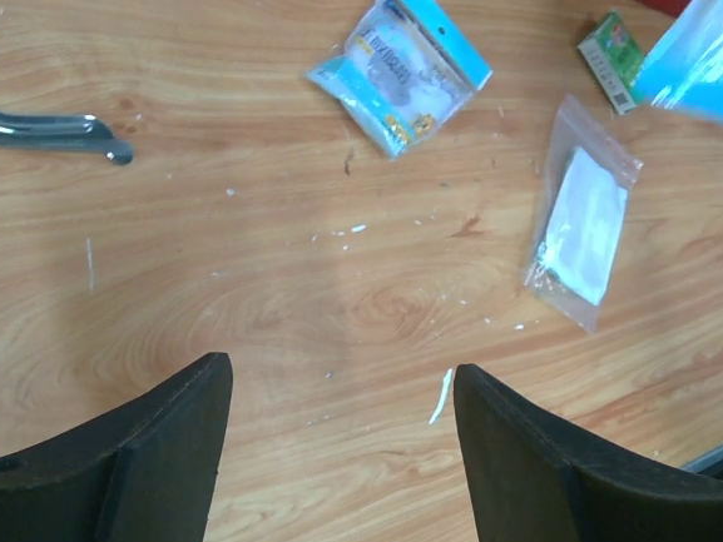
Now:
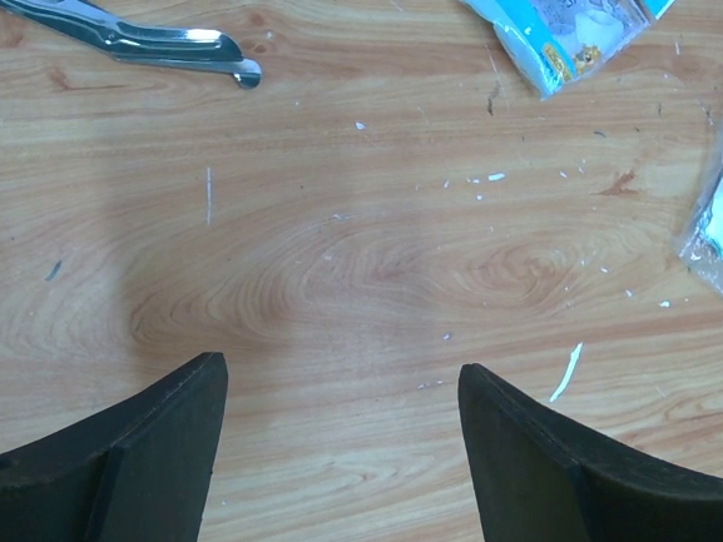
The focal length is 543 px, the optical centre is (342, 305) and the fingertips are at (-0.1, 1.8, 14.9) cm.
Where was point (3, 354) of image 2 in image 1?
out of view
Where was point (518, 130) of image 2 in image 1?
[373, 187]
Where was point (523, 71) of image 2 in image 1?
[371, 137]
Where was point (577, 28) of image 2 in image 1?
[411, 100]
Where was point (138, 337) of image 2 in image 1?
[26, 405]
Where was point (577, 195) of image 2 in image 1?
[431, 239]
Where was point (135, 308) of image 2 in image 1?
[22, 377]
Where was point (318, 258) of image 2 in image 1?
[201, 314]
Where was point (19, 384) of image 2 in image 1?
out of view
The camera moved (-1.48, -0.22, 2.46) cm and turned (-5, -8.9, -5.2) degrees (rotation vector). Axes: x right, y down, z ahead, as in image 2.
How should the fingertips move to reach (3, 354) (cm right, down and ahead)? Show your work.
In image 1: out of view, so can't triangulate
Estimated depth ≈ 19.8 cm
Right of the camera = (x - centre x) · depth / focal length = (3 - 342) · 19.8 / 543 = -12.4 cm
Down from the camera = (y - centre y) · depth / focal length = (354 - 305) · 19.8 / 543 = 1.8 cm
From the fingertips = (right, down, depth) - fingertips = (-12.4, 1.8, 19.8) - (-0.1, 1.8, 14.9) = (-12.3, 0.0, 4.9) cm
Would closing now pinch that exact spot? no
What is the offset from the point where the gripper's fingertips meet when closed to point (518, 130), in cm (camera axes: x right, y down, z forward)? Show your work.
In image 1: (373, 187)
Lens distortion: small
Corrected for the turn = (373, 187) rotated by (5, 8.9, 5.2) degrees = (474, 140)
Shift in x = 474 - 518 = -44 px
Pixels from centre = 474 - 342 = 132 px
Depth = (focal length · move right - pixels from centre · move ahead) / shift = (543 · (-1.48) - 132 · 2.46) / (-44) = (-803.64 - 324.72) / (-44) = -1128.36 / (-44) = 25.6 cm
Right of the camera = (x - centre x) · depth / focal length = (518 - 342) · 25.6 / 543 = 8.3 cm
Down from the camera = (y - centre y) · depth / focal length = (130 - 305) · 25.6 / 543 = -8.3 cm
From the fingertips = (right, down, depth) - fingertips = (8.3, -8.3, 25.6) - (-0.1, 1.8, 14.9) = (8.4, -10.1, 10.7) cm
Would closing now pinch that exact spot? no
